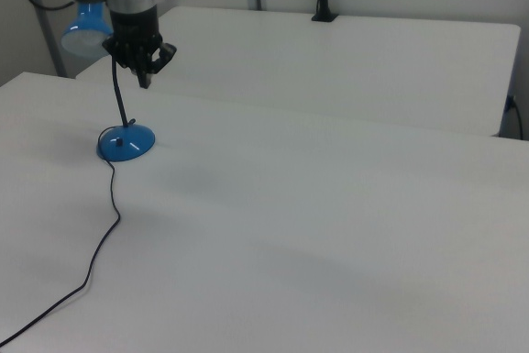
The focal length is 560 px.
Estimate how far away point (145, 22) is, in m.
0.880
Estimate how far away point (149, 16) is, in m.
0.880
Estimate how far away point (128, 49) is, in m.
0.937
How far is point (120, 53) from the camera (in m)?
0.965
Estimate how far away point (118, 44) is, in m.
0.959
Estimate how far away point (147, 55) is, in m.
0.946
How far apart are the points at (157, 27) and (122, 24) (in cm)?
6.0
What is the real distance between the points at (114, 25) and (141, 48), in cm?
6.0
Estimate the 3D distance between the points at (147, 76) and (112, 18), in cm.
13.5
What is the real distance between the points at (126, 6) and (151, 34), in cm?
7.4
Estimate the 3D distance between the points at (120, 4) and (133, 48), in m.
0.114
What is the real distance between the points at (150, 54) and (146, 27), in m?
0.066
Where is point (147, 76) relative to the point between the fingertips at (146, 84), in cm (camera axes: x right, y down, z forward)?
0.6, -1.2, -2.6
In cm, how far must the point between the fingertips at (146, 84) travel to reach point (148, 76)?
3.2
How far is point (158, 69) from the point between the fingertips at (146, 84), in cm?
6.6
